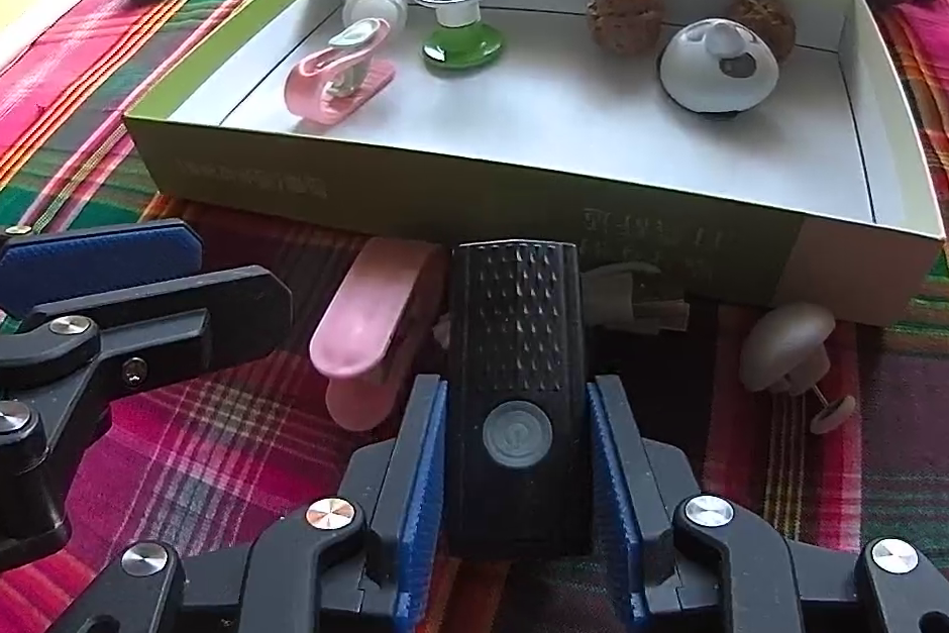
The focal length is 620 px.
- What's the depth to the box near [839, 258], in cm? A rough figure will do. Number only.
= 13
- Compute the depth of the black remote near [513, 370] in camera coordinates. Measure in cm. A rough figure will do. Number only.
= 12
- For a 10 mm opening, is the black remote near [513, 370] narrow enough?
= no
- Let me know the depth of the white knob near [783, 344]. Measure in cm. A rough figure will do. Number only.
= 12
